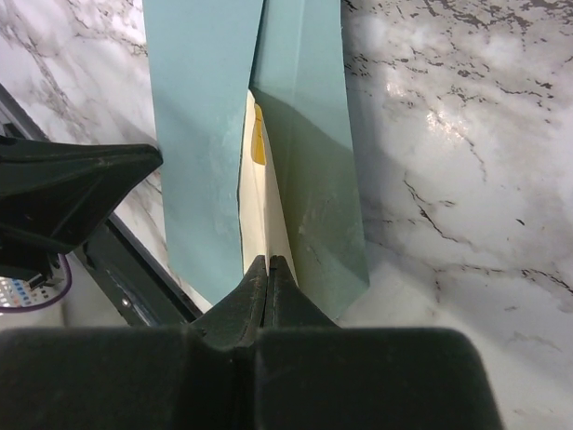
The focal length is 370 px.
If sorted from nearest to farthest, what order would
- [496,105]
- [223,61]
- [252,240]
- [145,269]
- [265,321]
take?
[265,321] < [496,105] < [223,61] < [252,240] < [145,269]

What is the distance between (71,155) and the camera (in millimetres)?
208

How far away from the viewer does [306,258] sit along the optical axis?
176 mm

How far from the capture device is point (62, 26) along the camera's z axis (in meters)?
0.271

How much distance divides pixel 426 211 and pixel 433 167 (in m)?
0.017

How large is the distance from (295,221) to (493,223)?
8.2 cm

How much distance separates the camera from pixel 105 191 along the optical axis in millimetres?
230

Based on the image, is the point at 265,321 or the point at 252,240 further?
the point at 252,240

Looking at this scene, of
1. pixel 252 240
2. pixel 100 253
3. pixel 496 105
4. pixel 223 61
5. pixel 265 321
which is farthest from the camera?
pixel 100 253

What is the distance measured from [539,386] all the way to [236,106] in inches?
6.55

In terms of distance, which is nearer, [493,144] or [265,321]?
[265,321]

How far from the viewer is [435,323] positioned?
0.149 meters

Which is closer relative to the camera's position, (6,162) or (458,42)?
(458,42)

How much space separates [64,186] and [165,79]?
85 millimetres

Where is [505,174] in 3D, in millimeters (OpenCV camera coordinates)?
(68, -12, 112)

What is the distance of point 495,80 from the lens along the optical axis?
10.5 centimetres

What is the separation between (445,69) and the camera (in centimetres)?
11.2

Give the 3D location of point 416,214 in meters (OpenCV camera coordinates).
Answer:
(0.049, 0.000, 0.137)

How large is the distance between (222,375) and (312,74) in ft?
0.393

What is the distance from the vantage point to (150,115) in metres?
0.235

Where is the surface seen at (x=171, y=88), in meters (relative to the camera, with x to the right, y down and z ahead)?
(-0.066, -0.072, 0.208)

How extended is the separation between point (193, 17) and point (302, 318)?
0.514 feet

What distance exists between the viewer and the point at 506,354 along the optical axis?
0.436ft
